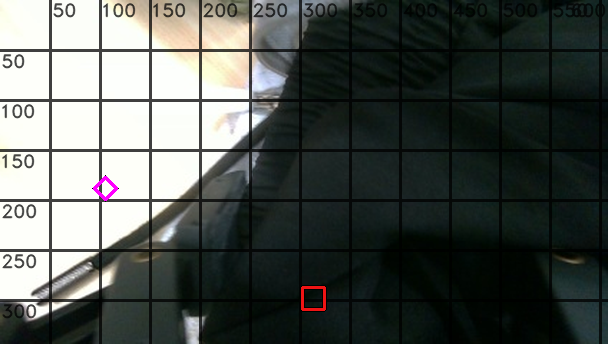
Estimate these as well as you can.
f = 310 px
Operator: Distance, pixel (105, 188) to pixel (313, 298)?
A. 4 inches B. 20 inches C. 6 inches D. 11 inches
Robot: A
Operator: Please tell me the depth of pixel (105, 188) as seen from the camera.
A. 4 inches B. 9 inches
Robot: A
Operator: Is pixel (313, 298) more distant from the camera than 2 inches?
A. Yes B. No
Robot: A
